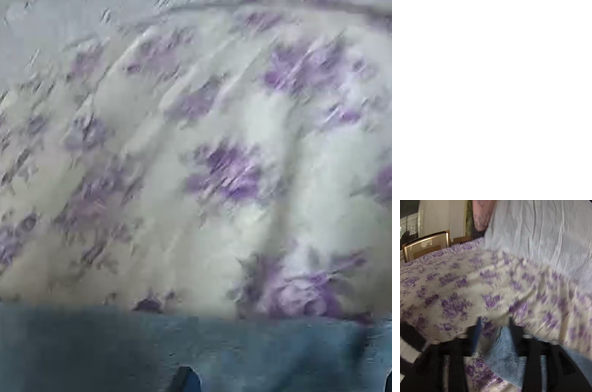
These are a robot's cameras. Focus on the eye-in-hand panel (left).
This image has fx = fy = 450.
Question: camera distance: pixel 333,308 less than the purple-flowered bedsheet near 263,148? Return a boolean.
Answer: true

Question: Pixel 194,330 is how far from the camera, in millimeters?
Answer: 166 millimeters

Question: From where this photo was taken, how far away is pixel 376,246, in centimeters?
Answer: 18 centimeters

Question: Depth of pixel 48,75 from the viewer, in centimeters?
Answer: 57 centimeters

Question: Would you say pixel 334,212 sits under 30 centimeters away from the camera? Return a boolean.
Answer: true

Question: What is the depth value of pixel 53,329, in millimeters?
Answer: 192 millimeters

